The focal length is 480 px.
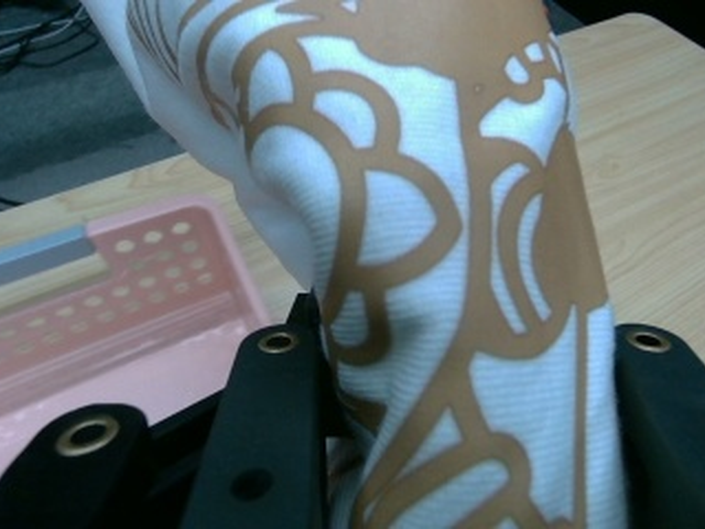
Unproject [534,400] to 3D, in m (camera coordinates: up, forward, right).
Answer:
(-0.018, 0.060, 0.024)

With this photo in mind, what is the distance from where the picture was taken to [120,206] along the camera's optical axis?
1.259 ft

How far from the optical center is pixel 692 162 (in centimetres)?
40.0

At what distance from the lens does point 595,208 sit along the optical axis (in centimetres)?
36.9

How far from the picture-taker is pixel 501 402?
5.9cm

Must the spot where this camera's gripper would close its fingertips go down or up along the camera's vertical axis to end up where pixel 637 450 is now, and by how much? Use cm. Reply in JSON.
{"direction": "down", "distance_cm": 2.3}

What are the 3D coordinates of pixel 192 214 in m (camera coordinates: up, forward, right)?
(0.027, 0.272, -0.087)

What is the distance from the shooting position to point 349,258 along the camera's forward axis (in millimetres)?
61

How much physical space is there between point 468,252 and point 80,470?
53mm

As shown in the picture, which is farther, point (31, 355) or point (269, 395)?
point (31, 355)

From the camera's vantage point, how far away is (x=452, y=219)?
6.0 cm

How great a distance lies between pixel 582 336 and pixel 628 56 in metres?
0.561

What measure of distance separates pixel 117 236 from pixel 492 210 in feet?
0.809

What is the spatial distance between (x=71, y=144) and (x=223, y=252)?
1367mm

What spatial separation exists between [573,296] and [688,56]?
59.7cm

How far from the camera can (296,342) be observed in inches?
3.26

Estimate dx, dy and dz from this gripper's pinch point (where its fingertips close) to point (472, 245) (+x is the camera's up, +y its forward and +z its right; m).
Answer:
(0.004, -0.050, -0.005)

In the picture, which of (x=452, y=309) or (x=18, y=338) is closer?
(x=452, y=309)

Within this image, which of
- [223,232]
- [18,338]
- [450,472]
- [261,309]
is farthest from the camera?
[18,338]

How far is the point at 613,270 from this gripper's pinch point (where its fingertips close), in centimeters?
28.3

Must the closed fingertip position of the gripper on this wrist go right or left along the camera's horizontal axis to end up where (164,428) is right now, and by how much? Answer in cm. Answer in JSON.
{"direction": "left", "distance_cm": 4.8}

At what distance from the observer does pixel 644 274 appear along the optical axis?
0.333 meters

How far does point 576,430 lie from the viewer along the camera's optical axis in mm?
62

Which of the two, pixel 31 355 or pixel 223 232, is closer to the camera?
pixel 223 232

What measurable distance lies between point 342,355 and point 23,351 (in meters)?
0.293

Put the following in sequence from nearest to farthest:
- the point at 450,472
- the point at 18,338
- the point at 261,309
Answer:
the point at 450,472, the point at 261,309, the point at 18,338

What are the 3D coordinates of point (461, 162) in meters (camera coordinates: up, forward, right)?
(0.013, 0.060, 0.014)
